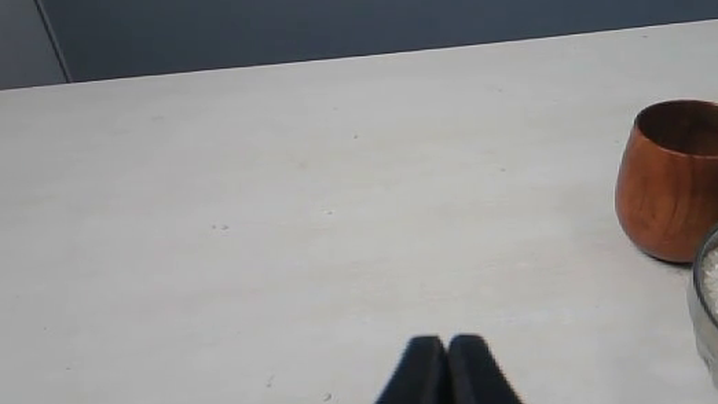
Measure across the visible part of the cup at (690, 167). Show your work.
Real size ≈ 9.7 cm
Opposite edges: (671, 263), (704, 101)
Apparent size = √((704 - 671)² + (263 - 101)²) = 165 px
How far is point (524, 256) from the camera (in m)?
0.408
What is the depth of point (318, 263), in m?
0.411
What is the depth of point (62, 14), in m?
0.895
